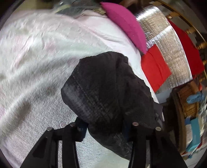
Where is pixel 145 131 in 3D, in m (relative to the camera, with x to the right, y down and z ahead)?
(0.044, 0.045, 0.065)

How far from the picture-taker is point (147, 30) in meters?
0.57

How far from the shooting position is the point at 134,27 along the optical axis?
0.31 metres

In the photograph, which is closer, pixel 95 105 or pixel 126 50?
pixel 95 105

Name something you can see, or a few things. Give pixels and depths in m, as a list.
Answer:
- pale bedspread (39, 54): 0.106 m

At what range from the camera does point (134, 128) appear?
7.3cm

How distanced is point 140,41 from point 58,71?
1.394ft

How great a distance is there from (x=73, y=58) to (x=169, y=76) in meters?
1.05

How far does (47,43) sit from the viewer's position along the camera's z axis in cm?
11.9

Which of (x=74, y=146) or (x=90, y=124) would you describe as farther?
(x=90, y=124)

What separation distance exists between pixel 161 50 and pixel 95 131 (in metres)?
0.98

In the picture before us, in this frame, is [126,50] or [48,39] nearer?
[48,39]

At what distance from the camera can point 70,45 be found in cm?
17.2

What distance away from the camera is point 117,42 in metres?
0.37

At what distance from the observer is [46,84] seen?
10.7cm

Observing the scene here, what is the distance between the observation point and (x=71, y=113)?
0.12 metres

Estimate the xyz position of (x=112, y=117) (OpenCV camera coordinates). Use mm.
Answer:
(12, 38, 98)

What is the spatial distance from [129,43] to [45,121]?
49.5cm
